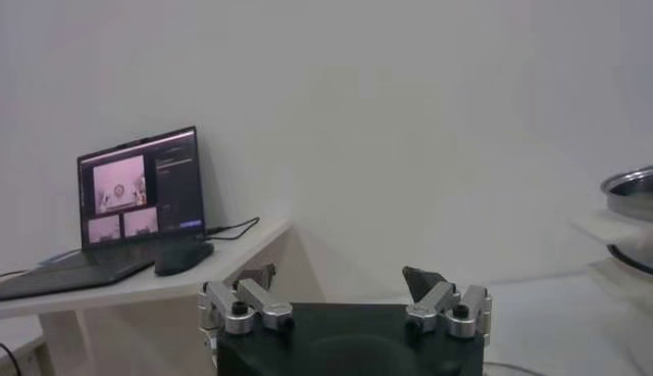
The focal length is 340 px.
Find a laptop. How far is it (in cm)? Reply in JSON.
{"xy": [141, 206], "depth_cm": 77.3}
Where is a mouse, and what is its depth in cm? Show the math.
Pixel: (178, 259)
Opposite edges: (155, 267), (212, 248)
Apparent size = sqrt((212 - 155)^2 + (267 - 248)^2) = 60 px
True size ≈ 8.9 cm
Depth = focal length * true size / apparent size = 340 * 8.9 / 60 = 50.4 cm
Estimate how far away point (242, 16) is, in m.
0.722
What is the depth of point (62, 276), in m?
0.572
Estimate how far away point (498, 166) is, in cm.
65.6
